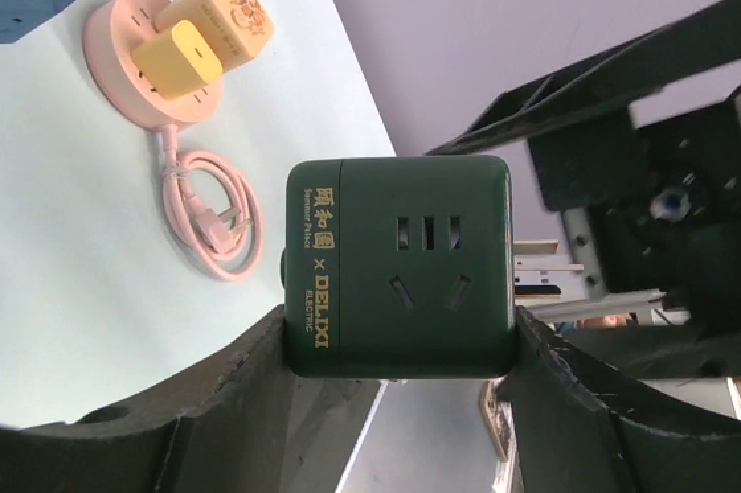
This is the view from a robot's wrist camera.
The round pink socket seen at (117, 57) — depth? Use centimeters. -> ~35.4 cm
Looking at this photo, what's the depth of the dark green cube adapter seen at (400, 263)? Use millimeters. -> ~123 mm
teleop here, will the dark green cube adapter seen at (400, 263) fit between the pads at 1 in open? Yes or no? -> no
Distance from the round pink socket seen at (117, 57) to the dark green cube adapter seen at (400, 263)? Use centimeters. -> ~33.3 cm
